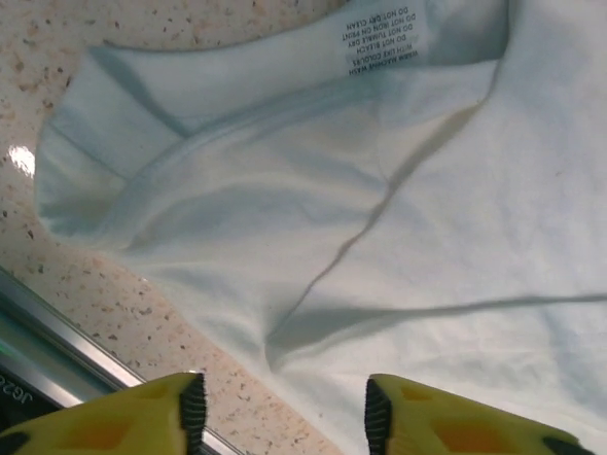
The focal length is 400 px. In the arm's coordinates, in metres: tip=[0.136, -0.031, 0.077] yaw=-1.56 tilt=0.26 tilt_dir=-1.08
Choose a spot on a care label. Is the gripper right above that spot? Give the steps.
Care label: at (384, 33)
Where the gripper would land: (244, 274)
Offset right in the picture ≈ 0.051 m
Offset up in the picture ≈ 0.084 m
Picture right, in the arm's axes = (cos(yaw), sin(yaw)) = (cos(-1.56), sin(-1.56)) = (0.011, -1.000)
Picture up, in the arm's axes = (-sin(yaw), cos(yaw)) = (1.000, 0.011)
Move = offset right × picture right + offset up × picture up = 0.051 × (0.011, -1.000) + 0.084 × (1.000, 0.011) = (0.085, -0.050) m
Target = tip + move = (0.136, -0.031) + (0.085, -0.050) = (0.221, -0.081) m
Distance to move = √(0.085² + (-0.050)²) = 0.099 m
Lined up (within 0.02 m)? 0.099 ≥ 0.02, so no
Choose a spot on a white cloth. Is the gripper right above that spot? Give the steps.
White cloth: at (399, 220)
Where the gripper would land: (244, 274)
Offset right in the picture ≈ 0.063 m
Offset up in the picture ≈ 0.017 m
Picture right, in the arm's axes = (cos(yaw), sin(yaw)) = (cos(-1.56), sin(-1.56)) = (0.011, -1.000)
Picture up, in the arm's axes = (-sin(yaw), cos(yaw)) = (1.000, 0.011)
Move = offset right × picture right + offset up × picture up = 0.063 × (0.011, -1.000) + 0.017 × (1.000, 0.011) = (0.018, -0.063) m
Target = tip + move = (0.136, -0.031) + (0.018, -0.063) = (0.154, -0.094) m
Distance to move = √(0.018² + (-0.063)²) = 0.066 m
Lined up (within 0.02 m)? 0.066 ≥ 0.02, so no
